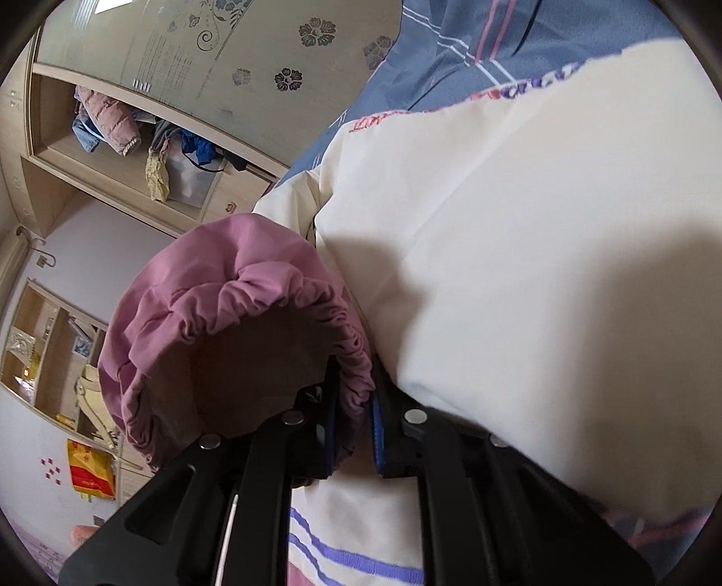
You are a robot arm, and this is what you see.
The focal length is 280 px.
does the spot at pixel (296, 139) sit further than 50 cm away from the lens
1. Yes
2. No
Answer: 1
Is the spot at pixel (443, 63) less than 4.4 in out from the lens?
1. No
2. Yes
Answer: 1
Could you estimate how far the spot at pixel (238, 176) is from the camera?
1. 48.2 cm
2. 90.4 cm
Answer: 2
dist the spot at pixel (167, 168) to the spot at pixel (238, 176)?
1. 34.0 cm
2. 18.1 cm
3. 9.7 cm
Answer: 1
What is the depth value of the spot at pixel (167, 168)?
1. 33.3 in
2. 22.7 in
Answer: 1
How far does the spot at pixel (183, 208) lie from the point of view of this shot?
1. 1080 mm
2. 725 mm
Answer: 1
